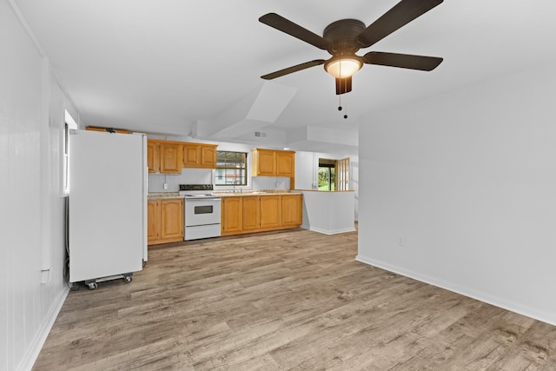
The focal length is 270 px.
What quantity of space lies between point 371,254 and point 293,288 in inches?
62.0

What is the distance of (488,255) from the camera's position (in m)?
2.83

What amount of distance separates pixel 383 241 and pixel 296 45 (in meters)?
2.93

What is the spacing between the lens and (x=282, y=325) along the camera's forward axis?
2281 millimetres

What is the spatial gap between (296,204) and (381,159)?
3259 mm

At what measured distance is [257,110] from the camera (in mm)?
3449

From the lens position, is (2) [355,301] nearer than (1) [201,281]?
Yes

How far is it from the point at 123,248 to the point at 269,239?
2.98 m

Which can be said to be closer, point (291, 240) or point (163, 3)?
point (163, 3)

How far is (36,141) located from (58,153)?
0.80 meters

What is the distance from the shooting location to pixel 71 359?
1.84 metres

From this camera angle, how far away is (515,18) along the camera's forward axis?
1.80 metres

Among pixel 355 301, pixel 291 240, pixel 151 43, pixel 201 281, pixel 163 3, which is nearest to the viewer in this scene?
pixel 163 3

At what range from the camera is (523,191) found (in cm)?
261

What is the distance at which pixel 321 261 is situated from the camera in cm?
405

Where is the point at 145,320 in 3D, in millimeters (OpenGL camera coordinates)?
(-1167, -1186, -2359)

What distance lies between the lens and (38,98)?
2.09 metres

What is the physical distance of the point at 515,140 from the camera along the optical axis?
8.73ft

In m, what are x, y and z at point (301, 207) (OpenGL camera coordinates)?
(0.62, -0.56, -6.96)

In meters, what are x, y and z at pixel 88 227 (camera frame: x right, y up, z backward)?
(-2.08, -0.46, -2.94)

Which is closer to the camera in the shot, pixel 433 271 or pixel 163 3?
pixel 163 3

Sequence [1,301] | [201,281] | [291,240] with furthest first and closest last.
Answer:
[291,240] → [201,281] → [1,301]

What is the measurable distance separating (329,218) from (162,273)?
3787 millimetres
